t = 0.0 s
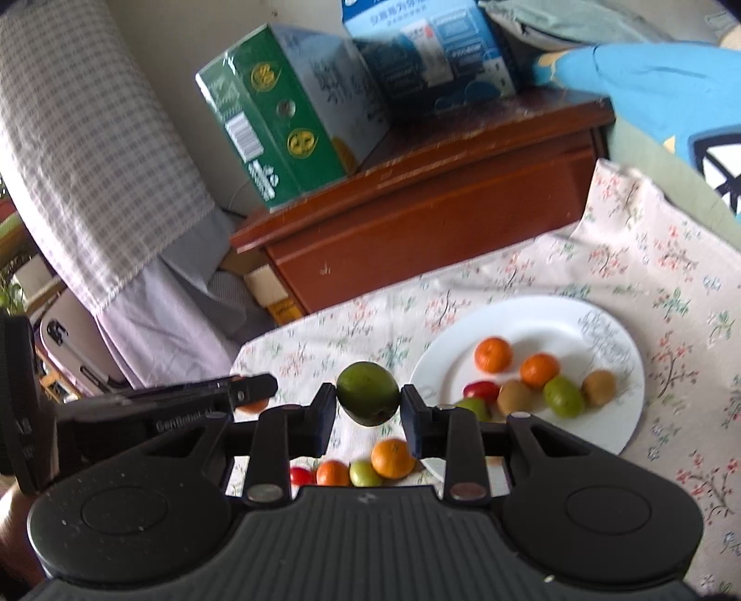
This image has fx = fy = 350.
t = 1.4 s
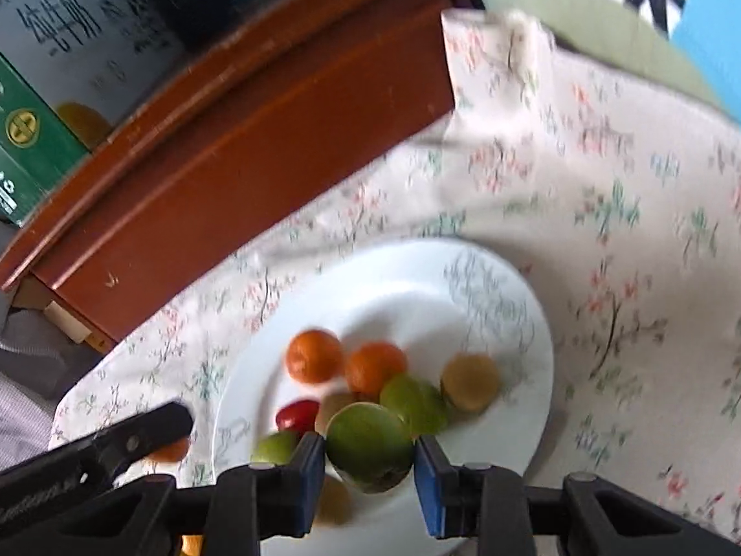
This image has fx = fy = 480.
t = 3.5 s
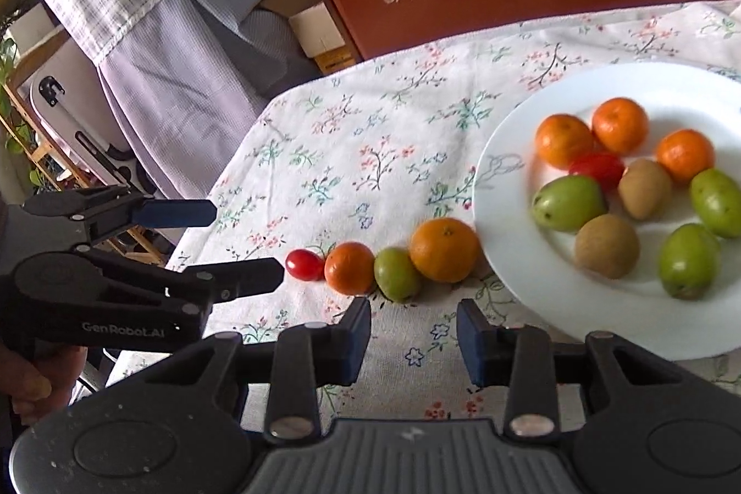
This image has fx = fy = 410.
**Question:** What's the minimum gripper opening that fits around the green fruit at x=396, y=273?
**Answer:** The green fruit at x=396, y=273: about 2.1 cm.

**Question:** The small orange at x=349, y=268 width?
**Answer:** Just about 2.7 cm.

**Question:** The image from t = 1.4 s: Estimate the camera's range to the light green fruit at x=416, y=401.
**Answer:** I'd say 21.4 cm.

